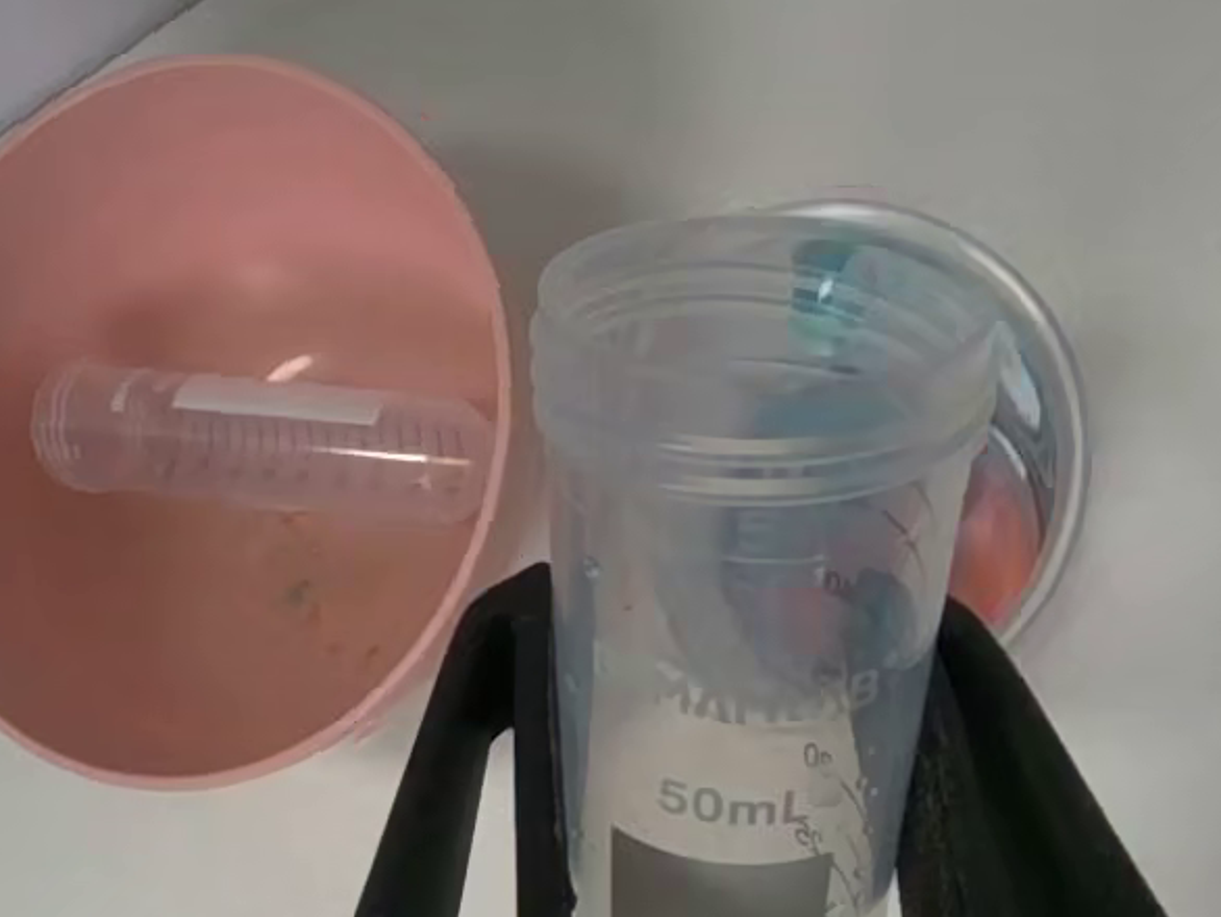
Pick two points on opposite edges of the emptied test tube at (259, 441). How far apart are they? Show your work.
Physical size ≈ 2.8 cm
Edge pixels: (253, 505), (265, 382)
Size in pixels = √((265 - 253)² + (505 - 382)²) = 124 px
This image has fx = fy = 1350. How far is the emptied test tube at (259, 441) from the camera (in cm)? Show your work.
Depth = focal length · physical size / size in pixels = 1350 · 2.8 / 124 = 30.5 cm
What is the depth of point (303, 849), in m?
0.355
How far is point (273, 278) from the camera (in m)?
0.325
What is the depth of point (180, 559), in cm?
33.9
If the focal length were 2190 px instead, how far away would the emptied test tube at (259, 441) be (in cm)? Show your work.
Depth = focal length · physical size / size in pixels = 2190 · 2.8 / 124 = 49.5 cm
